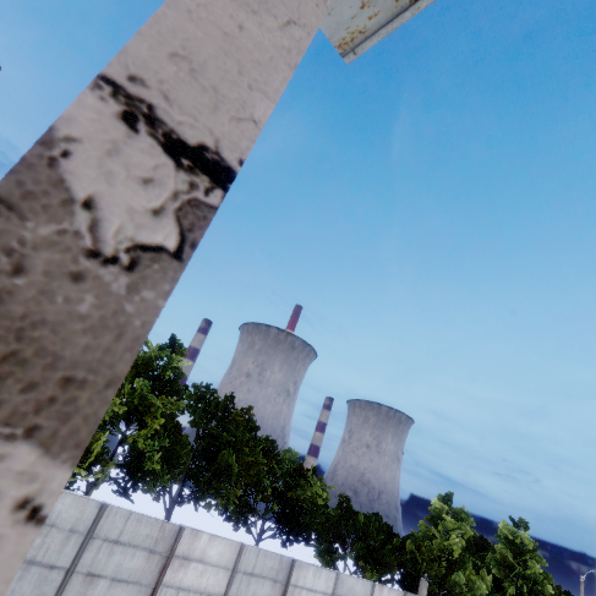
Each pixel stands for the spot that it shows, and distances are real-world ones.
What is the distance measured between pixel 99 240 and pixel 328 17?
6.66 ft

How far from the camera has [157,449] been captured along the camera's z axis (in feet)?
53.7

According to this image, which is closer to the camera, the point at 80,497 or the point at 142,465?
the point at 80,497

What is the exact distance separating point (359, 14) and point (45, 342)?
2177mm

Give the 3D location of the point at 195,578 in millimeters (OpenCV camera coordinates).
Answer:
(-3736, 10049, 14157)

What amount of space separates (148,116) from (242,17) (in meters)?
0.40

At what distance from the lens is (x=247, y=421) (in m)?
20.4

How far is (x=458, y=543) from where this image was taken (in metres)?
28.5

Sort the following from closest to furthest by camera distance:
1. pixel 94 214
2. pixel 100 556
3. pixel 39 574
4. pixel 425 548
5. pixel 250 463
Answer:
1. pixel 94 214
2. pixel 39 574
3. pixel 100 556
4. pixel 250 463
5. pixel 425 548

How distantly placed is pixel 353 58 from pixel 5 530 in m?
2.44

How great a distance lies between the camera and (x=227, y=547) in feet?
49.6

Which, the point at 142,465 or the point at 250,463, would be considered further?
the point at 250,463

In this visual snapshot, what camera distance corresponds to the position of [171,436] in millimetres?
18442

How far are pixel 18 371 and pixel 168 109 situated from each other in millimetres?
525

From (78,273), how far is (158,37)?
493 millimetres

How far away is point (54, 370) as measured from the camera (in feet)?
1.84

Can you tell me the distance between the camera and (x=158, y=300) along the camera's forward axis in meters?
0.68

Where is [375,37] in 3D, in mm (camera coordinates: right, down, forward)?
(399, -1372, 2046)

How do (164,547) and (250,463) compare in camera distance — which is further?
(250,463)

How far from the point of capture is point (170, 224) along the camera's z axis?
710 mm

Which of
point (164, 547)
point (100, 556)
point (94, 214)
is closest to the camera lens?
point (94, 214)

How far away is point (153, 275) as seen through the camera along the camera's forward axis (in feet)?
2.22

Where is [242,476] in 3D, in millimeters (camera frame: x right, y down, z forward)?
(-2582, 8173, 18059)
